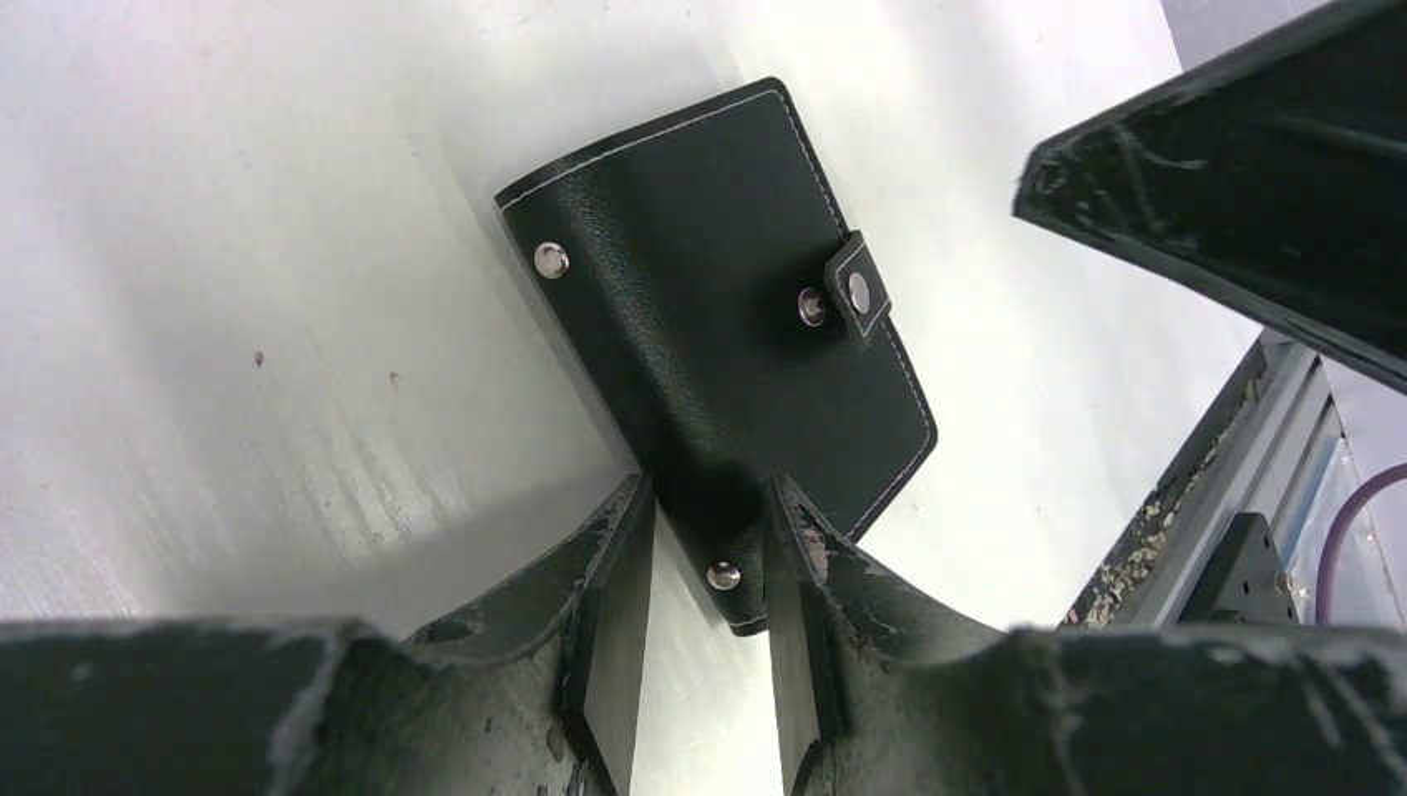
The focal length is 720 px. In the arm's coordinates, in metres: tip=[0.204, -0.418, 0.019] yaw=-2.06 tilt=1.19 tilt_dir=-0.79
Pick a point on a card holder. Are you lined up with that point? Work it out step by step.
Card holder: pixel (705, 269)
Spot straight below the gripper: (703, 490)
Error right in the image ~ -0.003 m
Error up in the image ~ 0.046 m
Image right, in the arm's axes = (cos(yaw), sin(yaw)) = (cos(-2.06), sin(-2.06)) = (-0.470, -0.883)
Image up, in the arm's axes = (-sin(yaw), cos(yaw)) = (0.883, -0.470)
Move = error right * image right + error up * image up = -0.003 * (-0.470, -0.883) + 0.046 * (0.883, -0.470) = (0.042, -0.019) m
Goal = tip + move = (0.204, -0.418) + (0.042, -0.019) = (0.246, -0.437) m
Distance to move = sqrt(0.042**2 + (-0.019)**2) = 0.046 m
Lined up (within 0.02 m)? 0.046 >= 0.02, so no
